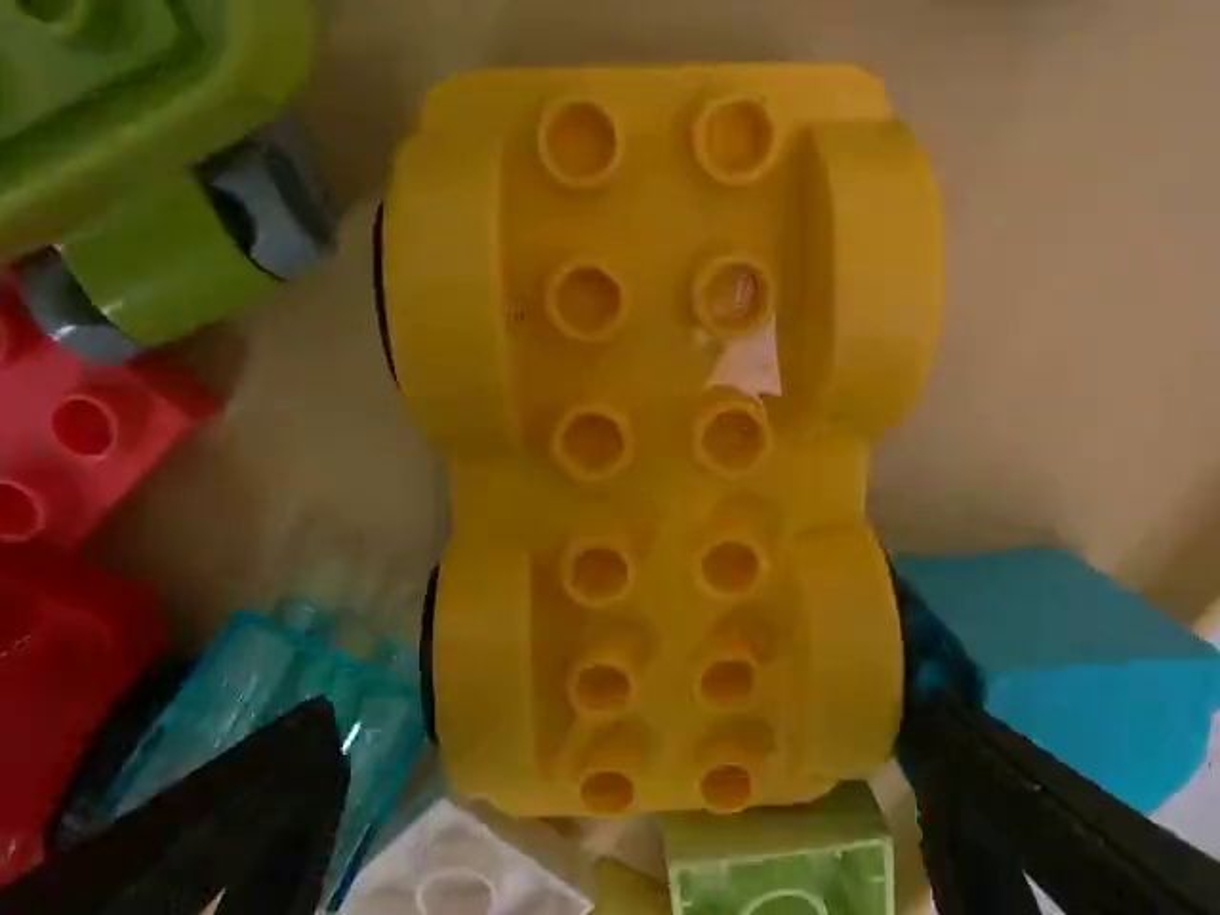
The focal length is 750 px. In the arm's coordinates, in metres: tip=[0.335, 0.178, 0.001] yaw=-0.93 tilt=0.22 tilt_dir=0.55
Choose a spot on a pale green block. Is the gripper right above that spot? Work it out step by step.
Pale green block: at (811, 858)
Going straight down, the gripper lands at: (630, 734)
Offset right in the image ~ 0.025 m
Offset up in the image ~ -0.023 m
Image right, in the arm's axes = (cos(yaw), sin(yaw)) = (cos(-0.93), sin(-0.93)) = (0.598, -0.802)
Image up, in the arm's axes = (-sin(yaw), cos(yaw)) = (0.802, 0.598)
Move = offset right * image right + offset up * image up = 0.025 * (0.598, -0.802) + (-0.023) * (0.802, 0.598) = (-0.003, -0.034) m
New position = tip + move = (0.335, 0.178) + (-0.003, -0.034) = (0.332, 0.144) m
Length of the move = sqrt((-0.003)**2 + (-0.034)**2) = 0.034 m
Lined up (within 0.02 m)? 0.034 >= 0.02, so no
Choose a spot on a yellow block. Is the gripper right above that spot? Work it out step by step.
Yellow block: at (662, 277)
Going straight down, the gripper lands at: (630, 734)
Offset right in the image ~ 0.004 m
Offset up in the image ~ 0.057 m
Image right, in the arm's axes = (cos(yaw), sin(yaw)) = (cos(-0.93), sin(-0.93)) = (0.598, -0.802)
Image up, in the arm's axes = (-sin(yaw), cos(yaw)) = (0.802, 0.598)
Move = offset right * image right + offset up * image up = 0.004 * (0.598, -0.802) + 0.057 * (0.802, 0.598) = (0.048, 0.031) m
New position = tip + move = (0.335, 0.178) + (0.048, 0.031) = (0.383, 0.209) m
Length of the move = sqrt(0.048**2 + 0.031**2) = 0.057 m
Lined up (within 0.02 m)? 0.057 >= 0.02, so no
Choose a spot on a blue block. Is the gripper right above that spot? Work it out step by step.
Blue block: at (1087, 668)
Going straight down, the gripper lands at: (630, 734)
Offset right in the image ~ 0.054 m
Offset up in the image ~ 0.011 m
Image right, in the arm's axes = (cos(yaw), sin(yaw)) = (cos(-0.93), sin(-0.93)) = (0.598, -0.802)
Image up, in the arm's axes = (-sin(yaw), cos(yaw)) = (0.802, 0.598)
Move = offset right * image right + offset up * image up = 0.054 * (0.598, -0.802) + 0.011 * (0.802, 0.598) = (0.041, -0.037) m
New position = tip + move = (0.335, 0.178) + (0.041, -0.037) = (0.376, 0.141) m
Length of the move = sqrt(0.041**2 + (-0.037)**2) = 0.055 m
Lined up (within 0.02 m)? 0.055 >= 0.02, so no
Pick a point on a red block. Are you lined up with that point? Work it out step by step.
Red block: at (86, 427)
Going straight down, the gripper lands at: (630, 734)
Offset right in the image ~ -0.073 m
Offset up in the image ~ 0.038 m
Image right, in the arm's axes = (cos(yaw), sin(yaw)) = (cos(-0.93), sin(-0.93)) = (0.598, -0.802)
Image up, in the arm's axes = (-sin(yaw), cos(yaw)) = (0.802, 0.598)
Move = offset right * image right + offset up * image up = -0.073 * (0.598, -0.802) + 0.038 * (0.802, 0.598) = (-0.013, 0.081) m
New position = tip + move = (0.335, 0.178) + (-0.013, 0.081) = (0.322, 0.259) m
Length of the move = sqrt((-0.013)**2 + 0.081**2) = 0.082 m
Lined up (within 0.02 m)? 0.082 >= 0.02, so no
